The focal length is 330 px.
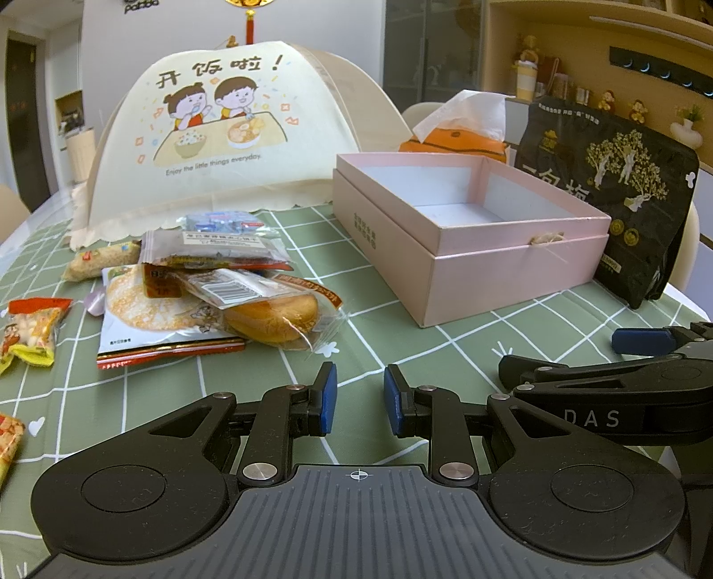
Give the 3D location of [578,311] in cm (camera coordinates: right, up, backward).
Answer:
(17.9, -1.3, -22.8)

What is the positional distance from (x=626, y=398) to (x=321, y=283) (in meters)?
0.209

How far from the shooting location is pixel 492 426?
87 millimetres

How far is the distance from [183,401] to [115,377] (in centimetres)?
5.6

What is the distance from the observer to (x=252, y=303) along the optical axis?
17.3 cm

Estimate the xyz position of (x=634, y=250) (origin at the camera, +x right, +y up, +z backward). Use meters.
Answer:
(0.251, 0.041, -0.224)

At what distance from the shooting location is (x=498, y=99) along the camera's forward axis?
14.32 inches

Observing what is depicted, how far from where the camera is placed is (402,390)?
11.7 cm

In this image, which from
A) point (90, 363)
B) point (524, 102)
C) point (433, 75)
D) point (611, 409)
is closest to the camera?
point (611, 409)

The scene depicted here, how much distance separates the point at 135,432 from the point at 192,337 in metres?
0.113

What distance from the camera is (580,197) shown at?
287 mm

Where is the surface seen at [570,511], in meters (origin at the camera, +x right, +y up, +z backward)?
(0.039, -0.039, -0.042)

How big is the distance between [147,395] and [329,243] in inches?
7.96

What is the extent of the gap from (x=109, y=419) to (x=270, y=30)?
80.28 inches

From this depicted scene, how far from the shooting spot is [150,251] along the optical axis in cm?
18.4

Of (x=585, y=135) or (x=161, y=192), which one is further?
(x=161, y=192)

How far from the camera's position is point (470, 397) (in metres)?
0.164

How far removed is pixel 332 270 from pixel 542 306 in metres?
0.168

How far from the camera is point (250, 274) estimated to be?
0.191 metres

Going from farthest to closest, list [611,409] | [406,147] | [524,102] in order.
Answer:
1. [524,102]
2. [406,147]
3. [611,409]

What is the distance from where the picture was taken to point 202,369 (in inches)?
6.73

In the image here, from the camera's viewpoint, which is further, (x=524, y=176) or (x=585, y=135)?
(x=524, y=176)
